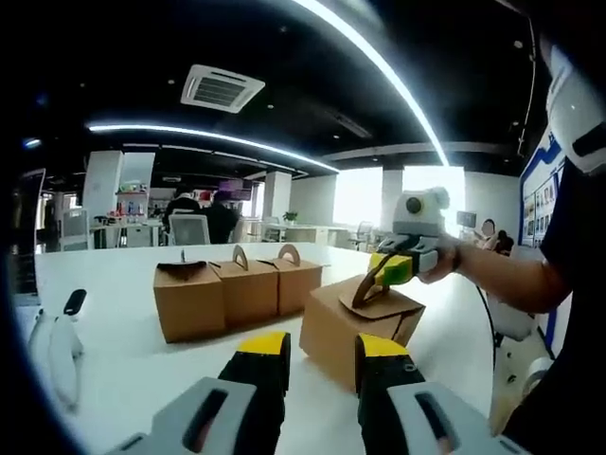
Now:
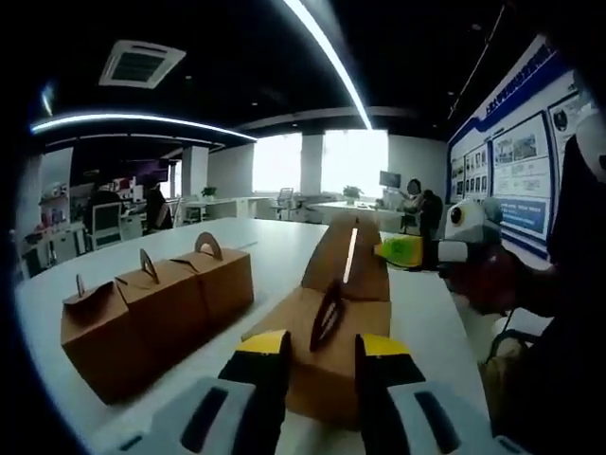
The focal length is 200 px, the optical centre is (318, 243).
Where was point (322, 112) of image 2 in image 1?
[401, 147]
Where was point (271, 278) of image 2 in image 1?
hidden
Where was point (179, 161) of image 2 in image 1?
[262, 184]
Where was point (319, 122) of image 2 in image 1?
[399, 158]
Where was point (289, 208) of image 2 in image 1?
[367, 241]
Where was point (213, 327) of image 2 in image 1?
[280, 316]
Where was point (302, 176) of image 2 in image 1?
[382, 212]
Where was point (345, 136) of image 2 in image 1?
[423, 173]
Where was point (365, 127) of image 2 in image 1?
[441, 163]
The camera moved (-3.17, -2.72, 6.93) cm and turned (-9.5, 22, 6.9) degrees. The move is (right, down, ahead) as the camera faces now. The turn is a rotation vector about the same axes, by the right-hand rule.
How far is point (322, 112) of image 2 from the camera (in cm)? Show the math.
In image 1: (401, 147)
Lens distortion: too large to triangulate
Depth by eye ≈ 339.7 cm
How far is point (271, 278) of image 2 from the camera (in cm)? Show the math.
In image 1: hidden, so can't triangulate
Depth by eye ≈ 40.4 cm
